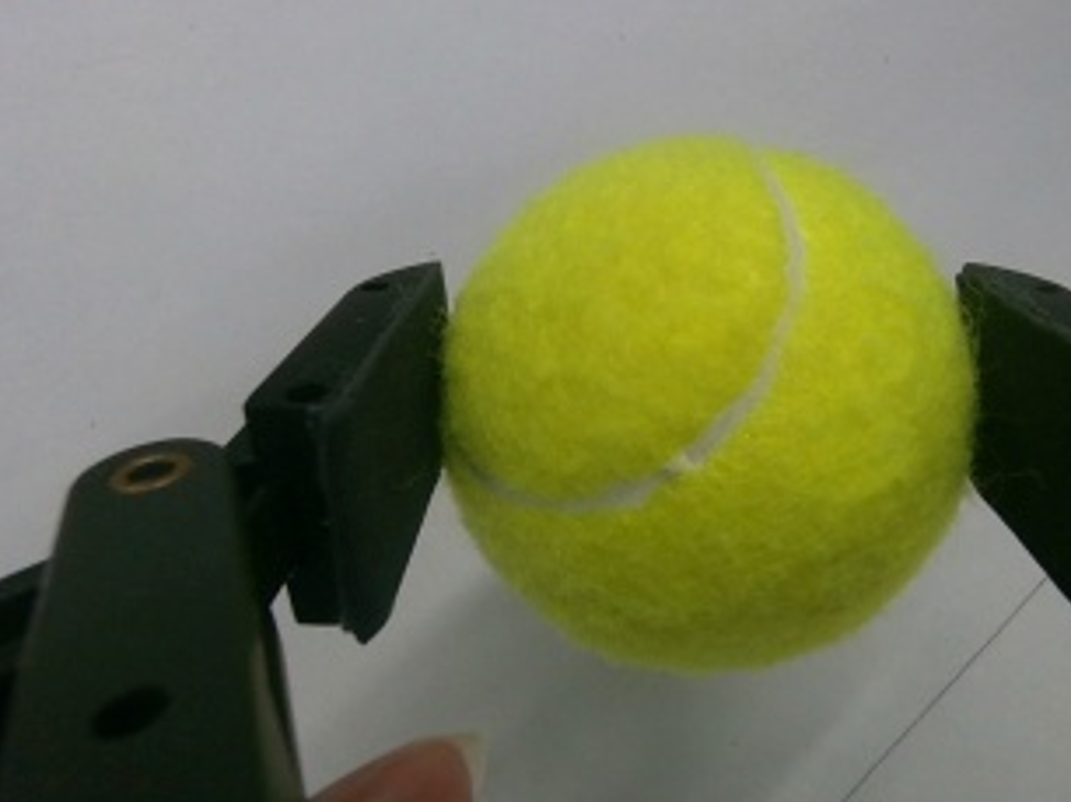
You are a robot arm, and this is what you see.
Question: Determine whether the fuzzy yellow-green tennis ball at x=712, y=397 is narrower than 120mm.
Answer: yes

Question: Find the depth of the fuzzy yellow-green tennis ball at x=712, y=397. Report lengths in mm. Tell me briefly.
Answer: Roughly 80mm from the viewpoint.

